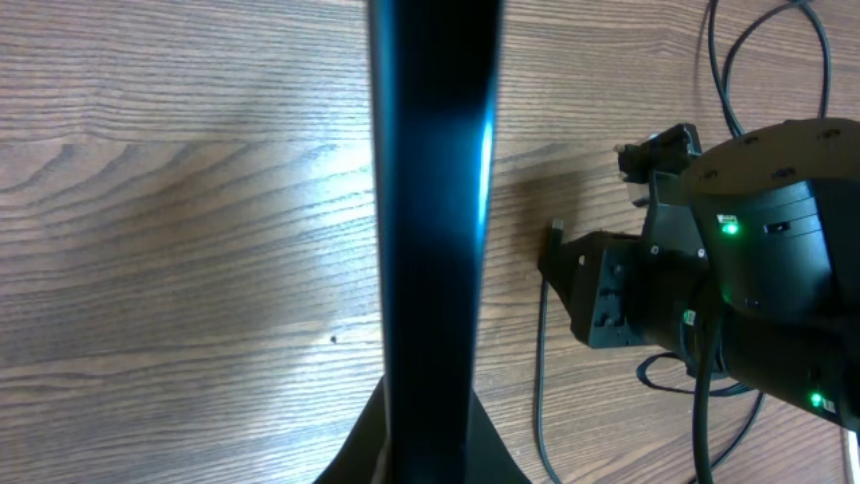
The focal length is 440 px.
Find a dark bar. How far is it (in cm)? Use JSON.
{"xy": [434, 35], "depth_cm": 4.1}
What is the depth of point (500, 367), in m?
0.350
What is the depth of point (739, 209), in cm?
15.6
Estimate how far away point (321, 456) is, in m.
0.304
